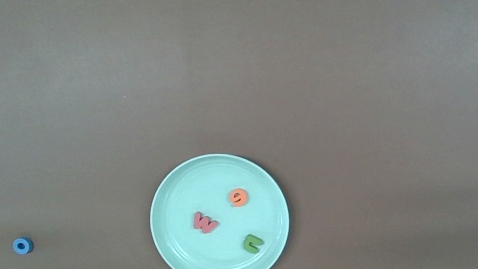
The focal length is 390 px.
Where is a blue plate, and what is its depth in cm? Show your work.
Location: (219, 243)
Endpoints: (150, 221), (288, 221)
Apparent span = 288 - 150 = 138 px
Actual span: about 19.8 cm
Depth = focal length * actual span / apparent span = 390 * 19.8 / 138 = 56.0 cm
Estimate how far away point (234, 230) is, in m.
0.578
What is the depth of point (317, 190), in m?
0.570
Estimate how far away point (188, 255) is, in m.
0.582
